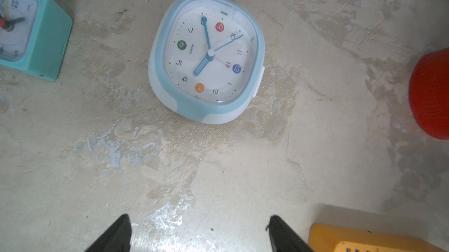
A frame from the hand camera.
how far sideways is the white-blue clock at [207, 53] from the tool tip
No need to be exact.
Answer:
Right 5 mm
how far sideways is the small teal square clock at [18, 26] from the tool tip
No need to be exact.
Answer:
Left 139 mm
As the gripper's camera sees it, which way, up or down, to aim at the white-blue clock at [207, 53]?
Answer:
Up
